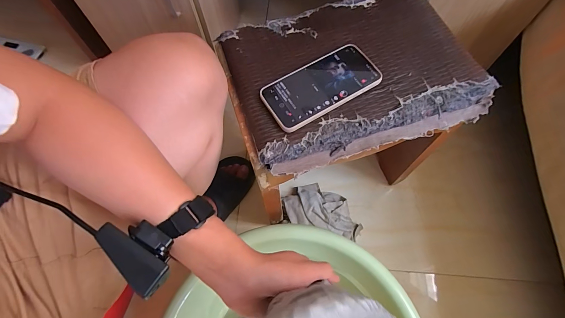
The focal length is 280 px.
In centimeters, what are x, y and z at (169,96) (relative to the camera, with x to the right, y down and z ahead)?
(-12.2, -6.7, 30.6)

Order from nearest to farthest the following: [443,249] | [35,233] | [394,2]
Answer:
[35,233]
[394,2]
[443,249]

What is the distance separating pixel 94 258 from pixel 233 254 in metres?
0.211

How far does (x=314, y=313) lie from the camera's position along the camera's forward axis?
0.202 m

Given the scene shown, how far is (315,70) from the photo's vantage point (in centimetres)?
41.6

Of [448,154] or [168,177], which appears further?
[448,154]

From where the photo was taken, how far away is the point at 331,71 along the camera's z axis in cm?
41.2

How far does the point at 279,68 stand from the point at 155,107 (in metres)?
0.192

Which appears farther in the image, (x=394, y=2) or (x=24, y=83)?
(x=394, y=2)

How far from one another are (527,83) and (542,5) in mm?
164

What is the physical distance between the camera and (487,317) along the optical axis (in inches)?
25.61

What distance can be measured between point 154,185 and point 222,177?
1.638ft

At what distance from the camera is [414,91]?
405 mm

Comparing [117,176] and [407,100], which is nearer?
[117,176]

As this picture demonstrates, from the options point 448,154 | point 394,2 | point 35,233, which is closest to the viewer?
point 35,233

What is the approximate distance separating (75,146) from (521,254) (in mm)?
937

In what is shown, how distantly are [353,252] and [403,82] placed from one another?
0.323 metres

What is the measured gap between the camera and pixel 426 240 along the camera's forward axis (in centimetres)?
72.3

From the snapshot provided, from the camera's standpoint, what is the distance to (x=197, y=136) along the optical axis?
349 mm

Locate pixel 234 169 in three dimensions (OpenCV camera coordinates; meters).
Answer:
(-0.133, 0.030, 0.786)

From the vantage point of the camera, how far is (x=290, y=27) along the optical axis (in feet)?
1.545

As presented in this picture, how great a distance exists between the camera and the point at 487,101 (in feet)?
1.380

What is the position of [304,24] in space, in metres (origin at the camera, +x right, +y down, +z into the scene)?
(0.037, -0.225, 0.473)
